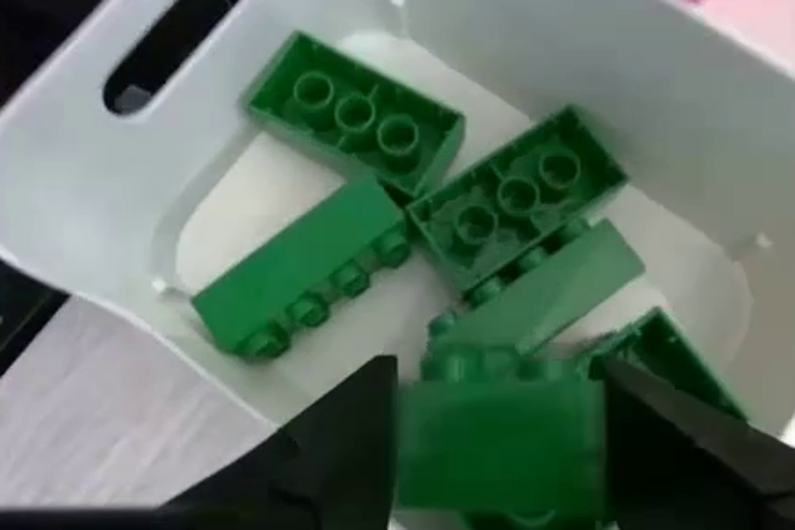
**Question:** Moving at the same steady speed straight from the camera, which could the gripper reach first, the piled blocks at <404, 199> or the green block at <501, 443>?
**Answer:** the green block

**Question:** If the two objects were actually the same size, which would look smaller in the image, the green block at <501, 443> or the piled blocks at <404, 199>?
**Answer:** the piled blocks

